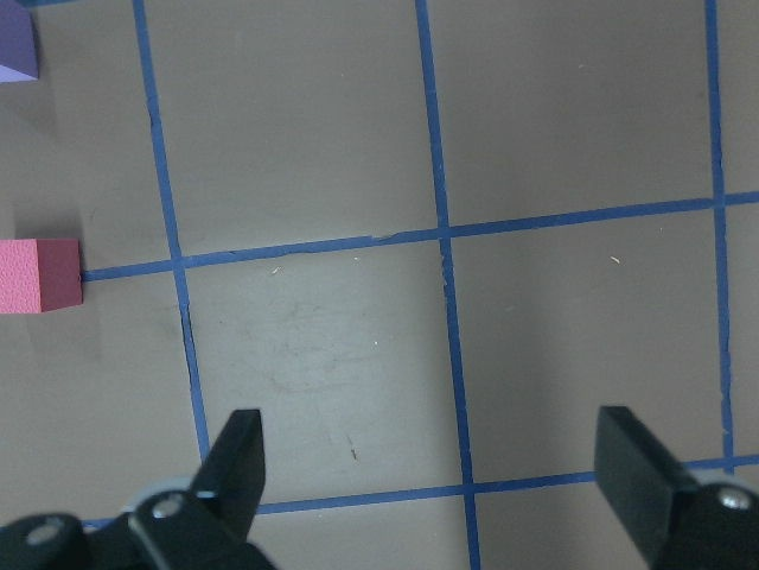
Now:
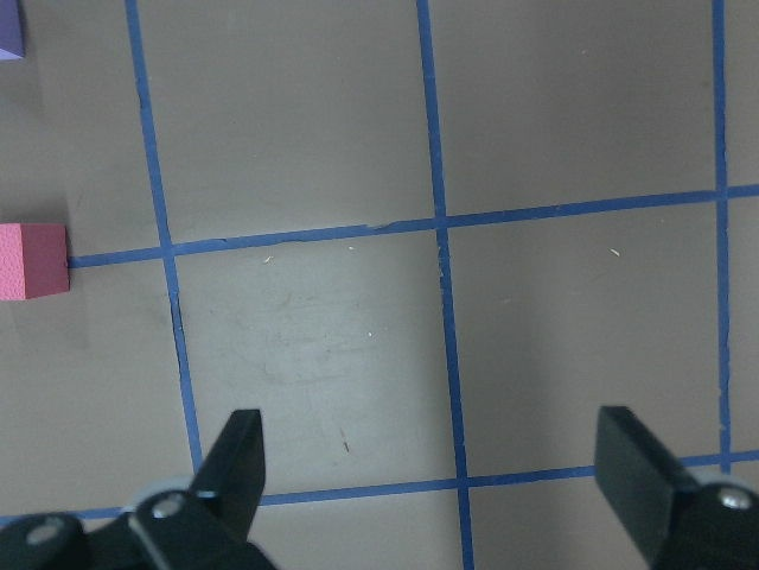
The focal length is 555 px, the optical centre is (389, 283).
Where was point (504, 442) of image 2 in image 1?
[509, 448]
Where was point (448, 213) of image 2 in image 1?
[451, 223]
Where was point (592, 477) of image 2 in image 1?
[595, 481]
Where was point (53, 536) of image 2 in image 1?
on the gripper
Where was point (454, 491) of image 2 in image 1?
[461, 497]
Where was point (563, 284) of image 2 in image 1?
[565, 291]
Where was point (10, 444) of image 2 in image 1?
[24, 454]
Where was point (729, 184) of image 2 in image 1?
[726, 192]
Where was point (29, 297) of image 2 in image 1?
[44, 310]
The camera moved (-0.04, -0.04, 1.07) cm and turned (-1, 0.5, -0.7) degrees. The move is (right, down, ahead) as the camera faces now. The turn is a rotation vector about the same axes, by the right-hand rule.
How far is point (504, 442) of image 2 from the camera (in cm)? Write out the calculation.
Same point in image 1: (509, 448)
Lens distortion: small
With the camera's turn undone = (509, 448) rotated by (1, -0.5, 0.7) degrees = (501, 439)
Shift in x = 501 − 504 = -3 px, too small to triangulate
Depth ≈ 50.2 cm
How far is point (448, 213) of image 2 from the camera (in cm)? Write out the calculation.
Same point in image 1: (451, 223)
Lens distortion: small
With the camera's turn undone = (451, 223) rotated by (1, -0.5, 0.7) degrees = (447, 214)
Shift in x = 447 − 448 = -1 px, too small to triangulate
Depth ≈ 47.6 cm
